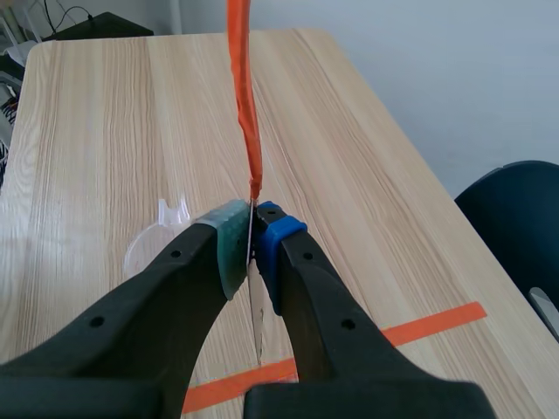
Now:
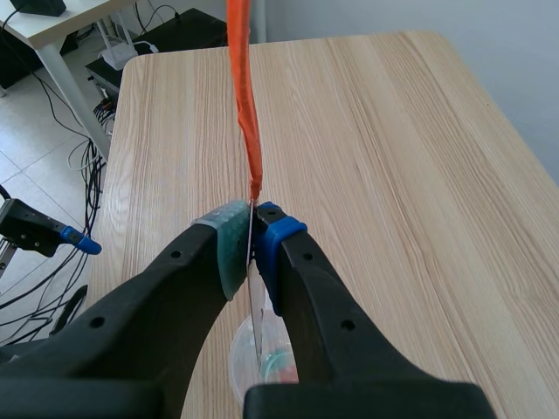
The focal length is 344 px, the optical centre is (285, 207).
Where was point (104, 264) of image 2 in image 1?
[9, 224]
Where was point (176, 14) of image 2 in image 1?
[90, 16]
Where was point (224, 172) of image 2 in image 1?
[132, 142]
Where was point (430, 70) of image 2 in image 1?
[317, 59]
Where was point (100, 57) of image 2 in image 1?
[5, 54]
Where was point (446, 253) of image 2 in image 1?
[325, 197]
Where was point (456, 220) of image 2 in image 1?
[334, 172]
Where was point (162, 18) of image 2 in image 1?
[74, 20]
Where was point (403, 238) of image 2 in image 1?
[290, 187]
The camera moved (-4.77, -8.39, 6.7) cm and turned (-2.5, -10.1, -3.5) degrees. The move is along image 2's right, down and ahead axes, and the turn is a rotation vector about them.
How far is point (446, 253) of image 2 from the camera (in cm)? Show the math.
Match in image 1: (325, 197)
Lens distortion: small
Without the rotation = (325, 197) rotated by (2.5, 10.1, 3.5) degrees = (390, 186)
Shift in y = 186 − 253 = -67 px
Pixels from centre = 186 − 207 = -21 px
Depth = (focal length × move down − pixels from centre × move ahead) / shift = (344 × (-8.39) − (-21) × 6.7) / (-67) = (-2886.16 − (-140.7)) / (-67) = -2745.46 / (-67) = 41.0 cm
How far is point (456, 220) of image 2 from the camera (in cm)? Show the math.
Match in image 1: (334, 172)
Lens distortion: small
Without the rotation = (334, 172) rotated by (2.5, 10.1, 3.5) degrees = (401, 160)
Shift in y = 160 − 220 = -60 px
Pixels from centre = 160 − 207 = -47 px
Depth = (focal length × move down − pixels from centre × move ahead) / shift = (344 × (-8.39) − (-47) × 6.7) / (-60) = (-2886.16 − (-314.9)) / (-60) = -2571.26 / (-60) = 42.9 cm
